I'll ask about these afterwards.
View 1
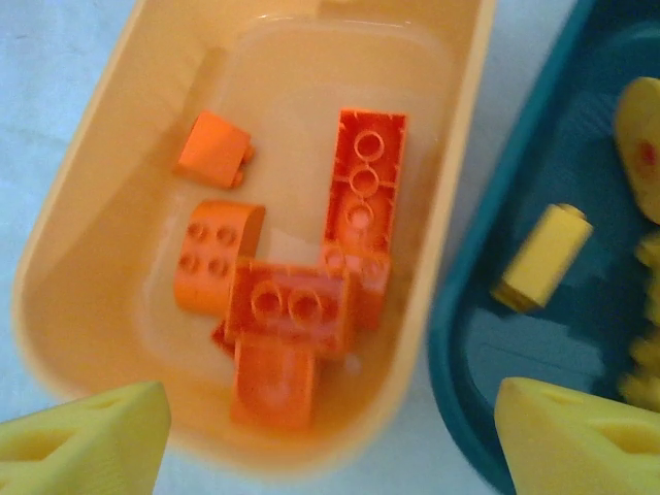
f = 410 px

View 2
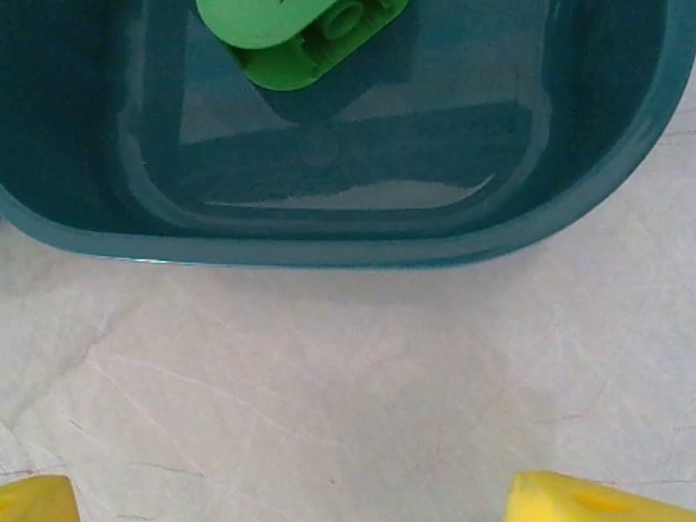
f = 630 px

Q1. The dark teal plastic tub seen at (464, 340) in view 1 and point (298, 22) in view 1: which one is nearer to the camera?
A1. the dark teal plastic tub seen at (464, 340) in view 1

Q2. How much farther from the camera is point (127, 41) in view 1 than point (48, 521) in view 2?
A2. 4.3 in

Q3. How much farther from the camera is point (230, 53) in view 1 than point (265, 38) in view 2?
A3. 3.0 in

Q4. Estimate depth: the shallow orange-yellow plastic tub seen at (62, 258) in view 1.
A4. approximately 7.1 in

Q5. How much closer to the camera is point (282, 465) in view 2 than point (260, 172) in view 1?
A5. 1.5 in

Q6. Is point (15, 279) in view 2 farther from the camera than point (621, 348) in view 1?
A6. yes

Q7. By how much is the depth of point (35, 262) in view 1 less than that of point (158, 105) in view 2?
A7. 1.4 in

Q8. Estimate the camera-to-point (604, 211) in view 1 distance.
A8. approximately 7.2 in

